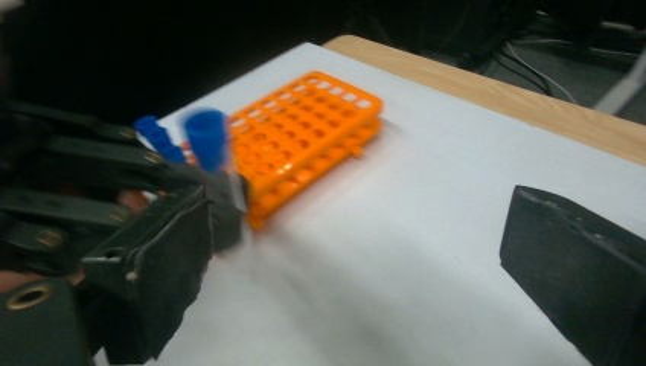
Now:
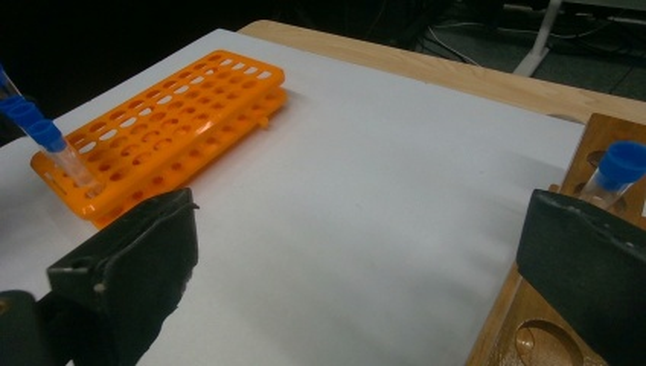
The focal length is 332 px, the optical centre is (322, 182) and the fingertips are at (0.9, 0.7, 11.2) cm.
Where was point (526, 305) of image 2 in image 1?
out of view
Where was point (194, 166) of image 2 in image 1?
[289, 192]
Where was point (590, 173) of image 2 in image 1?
out of view
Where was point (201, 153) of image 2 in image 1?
[297, 179]
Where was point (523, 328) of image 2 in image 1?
out of view
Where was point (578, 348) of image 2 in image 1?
out of view
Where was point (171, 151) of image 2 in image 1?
[272, 177]
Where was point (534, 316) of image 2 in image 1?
out of view
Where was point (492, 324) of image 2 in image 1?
out of view
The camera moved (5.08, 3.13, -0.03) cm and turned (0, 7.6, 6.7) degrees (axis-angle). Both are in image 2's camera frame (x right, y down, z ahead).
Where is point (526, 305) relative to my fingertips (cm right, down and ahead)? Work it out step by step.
Same point in image 1: out of view, so can't triangulate
Estimated depth ≈ 14.0 cm
Right of the camera = (x − centre x) × depth ÷ focal length = (526 − 322) × 14.0 ÷ 332 = 8.6 cm
Down from the camera = (y − centre y) × depth ÷ focal length = (305 − 182) × 14.0 ÷ 332 = 5.2 cm
Offset = (right, down, depth) − fingertips = (8.6, 5.2, 14.0) − (0.9, 0.7, 11.2) = (7.7, 4.5, 2.8) cm
Between the fingers? no
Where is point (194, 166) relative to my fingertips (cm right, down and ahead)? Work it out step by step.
Same point in image 1: (289, 192)
Lens distortion: small
Corrected for the turn = (289, 192) rotated by (0, -7.6, -6.7) degrees = (245, 199)
Shift in x = 245 − 194 = 51 px
Pixels from centre = 245 − 322 = -77 px
Depth = (focal length × move right − pixels from centre × move ahead) ÷ shift = (332 × 5.08 − (-77) × (-0.03)) ÷ 51 = (1686.56 − 2.31) ÷ 51 = 1684.25 ÷ 51 = 33.0 cm
Right of the camera = (x − centre x) × depth ÷ focal length = (194 − 322) × 33.0 ÷ 332 = -12.7 cm
Down from the camera = (y − centre y) × depth ÷ focal length = (166 − 182) × 33.0 ÷ 332 = -1.6 cm
Offset = (right, down, depth) − fingertips = (-12.7, -1.6, 33.0) − (0.9, 0.7, 11.2) = (-13.6, -2.3, 21.8) cm
Between the fingers? no
